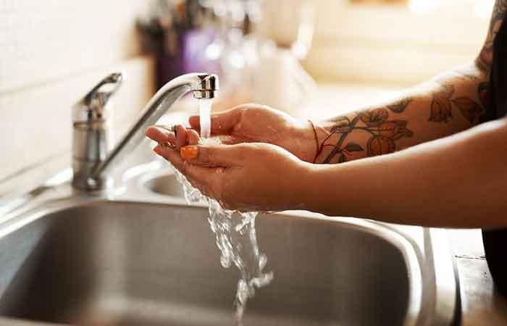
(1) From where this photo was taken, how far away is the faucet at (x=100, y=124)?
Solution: 134.8 centimeters
